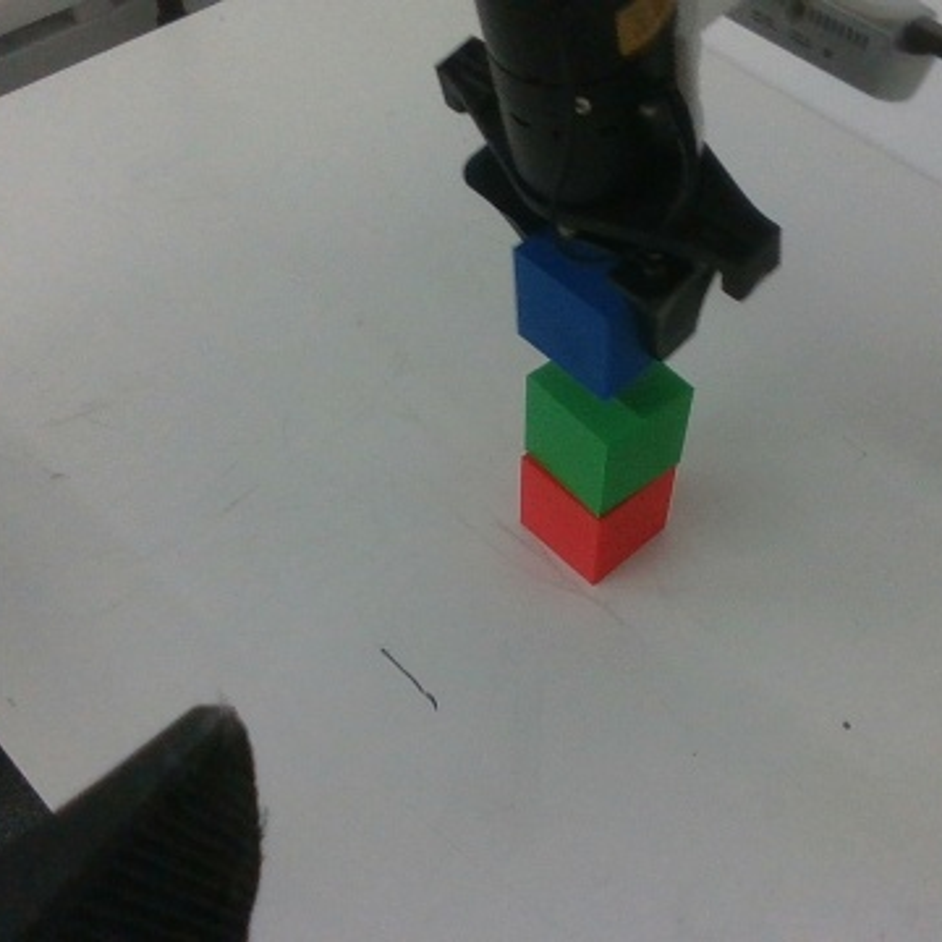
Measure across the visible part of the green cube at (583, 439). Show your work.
True size ≈ 6.7 cm
Edge pixels: (527, 439), (684, 439)
Size in the image = 684 − 527 = 157 px
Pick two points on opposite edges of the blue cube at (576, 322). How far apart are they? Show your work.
True size ≈ 6.2 cm
Edge pixels: (542, 231), (605, 395)
Size in the image = √((605 − 542)² + (395 − 231)²) = 176 px
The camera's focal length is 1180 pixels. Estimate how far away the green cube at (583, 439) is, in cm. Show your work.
Depth = focal length × true size ÷ size in the image = 1180 × 6.7 ÷ 157 = 50.4 cm
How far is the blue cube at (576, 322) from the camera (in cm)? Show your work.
Depth = focal length × true size ÷ size in the image = 1180 × 6.2 ÷ 176 = 41.6 cm
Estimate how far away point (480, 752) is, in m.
0.496
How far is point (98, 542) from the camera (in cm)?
54.9
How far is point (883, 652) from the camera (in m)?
0.535
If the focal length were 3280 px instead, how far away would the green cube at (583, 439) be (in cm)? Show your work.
Depth = focal length × true size ÷ size in the image = 3280 × 6.7 ÷ 157 = 140.0 cm
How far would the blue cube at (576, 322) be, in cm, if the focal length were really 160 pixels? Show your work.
Depth = focal length × true size ÷ size in the image = 160 × 6.2 ÷ 176 = 5.6 cm
